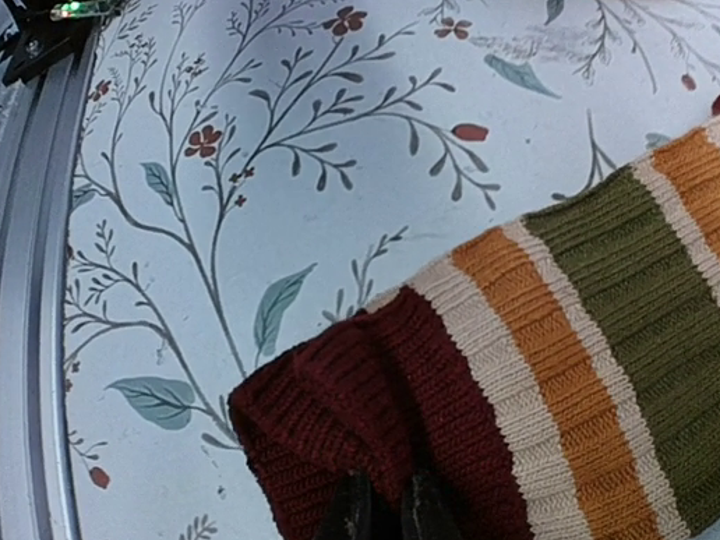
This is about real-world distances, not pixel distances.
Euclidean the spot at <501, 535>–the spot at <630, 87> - 14.1 centimetres
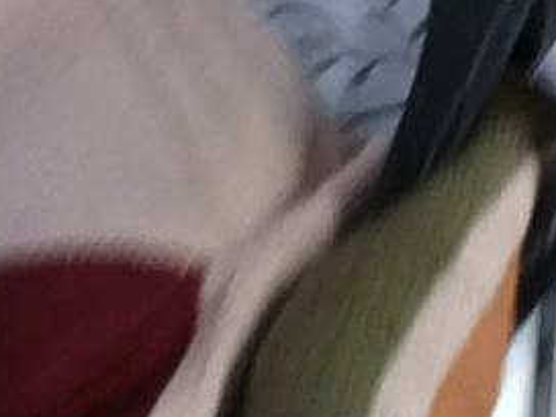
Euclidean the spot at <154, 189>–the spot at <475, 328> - 6.4 centimetres
